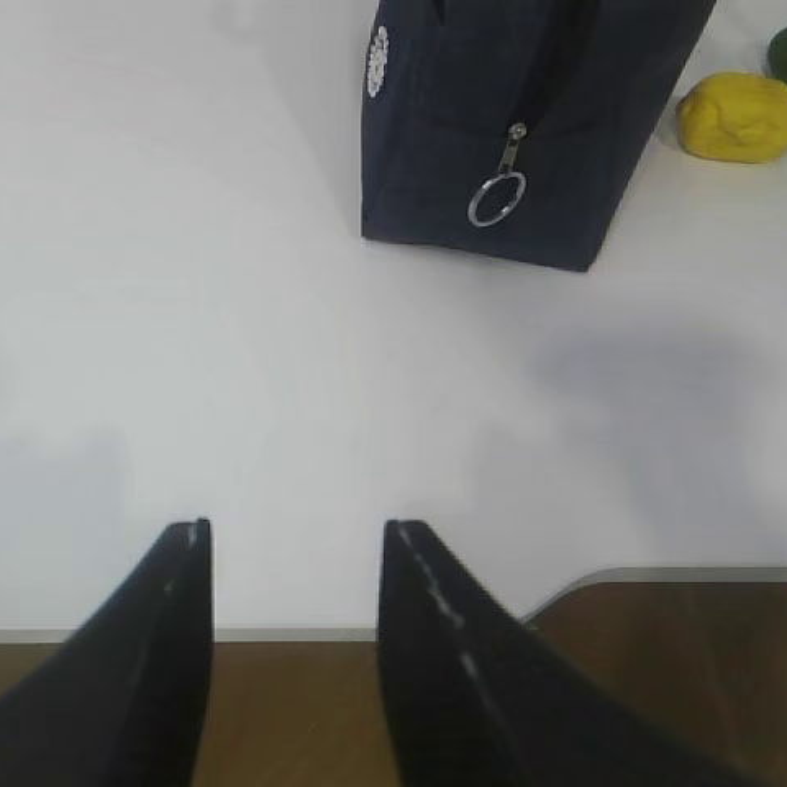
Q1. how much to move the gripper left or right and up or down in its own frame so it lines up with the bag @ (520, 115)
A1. Right by 2.9 inches; up by 2.3 inches

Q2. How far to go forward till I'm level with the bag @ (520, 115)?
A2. 7.0 inches

